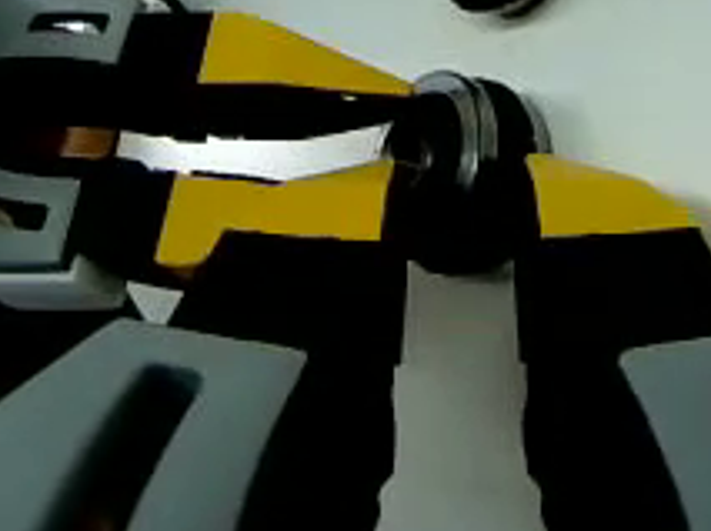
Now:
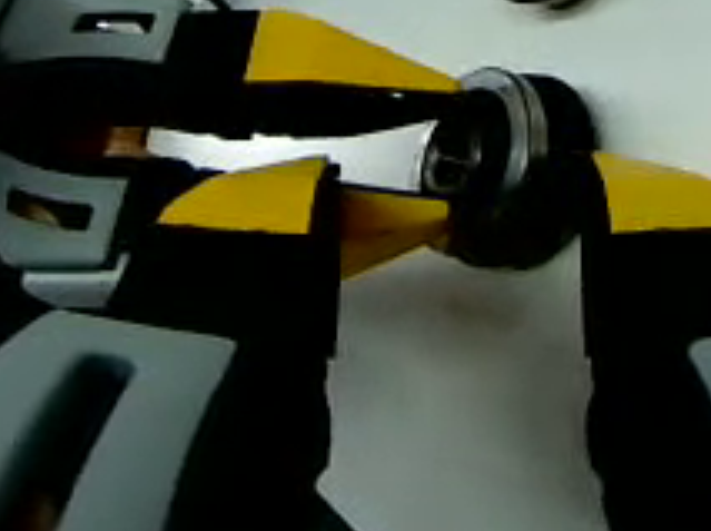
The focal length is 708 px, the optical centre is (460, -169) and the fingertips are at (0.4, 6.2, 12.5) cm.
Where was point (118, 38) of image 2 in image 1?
[73, 38]
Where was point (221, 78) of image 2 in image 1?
[175, 79]
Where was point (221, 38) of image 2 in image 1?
[175, 39]
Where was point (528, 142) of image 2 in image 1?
[478, 145]
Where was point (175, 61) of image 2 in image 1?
[128, 62]
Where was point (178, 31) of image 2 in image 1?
[132, 32]
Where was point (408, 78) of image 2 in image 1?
[361, 81]
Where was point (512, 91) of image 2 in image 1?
[463, 95]
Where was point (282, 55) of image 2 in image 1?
[235, 57]
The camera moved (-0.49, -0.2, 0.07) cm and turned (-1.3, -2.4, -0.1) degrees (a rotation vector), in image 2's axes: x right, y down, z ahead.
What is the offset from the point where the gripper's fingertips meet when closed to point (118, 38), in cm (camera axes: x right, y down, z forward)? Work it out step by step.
Match in image 1: (73, 38)
Lens distortion: too large to triangulate
Depth by eye ~ 15.1 cm
Right of the camera ~ -8.2 cm
Down from the camera ~ 5.0 cm
From the fingertips = (right, down, depth) - fingertips = (-8.2, 5.0, 15.1) - (0.4, 6.2, 12.5) = (-8.6, -1.2, 2.6) cm
Between the fingers? no
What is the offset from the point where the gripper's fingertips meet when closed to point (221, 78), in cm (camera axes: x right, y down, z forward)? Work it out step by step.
Match in image 1: (175, 79)
Lens distortion: too large to triangulate
Depth by eye ~ 14.2 cm
Right of the camera ~ -5.2 cm
Down from the camera ~ 5.4 cm
From the fingertips = (right, down, depth) - fingertips = (-5.2, 5.4, 14.2) - (0.4, 6.2, 12.5) = (-5.6, -0.8, 1.7) cm
Between the fingers? no
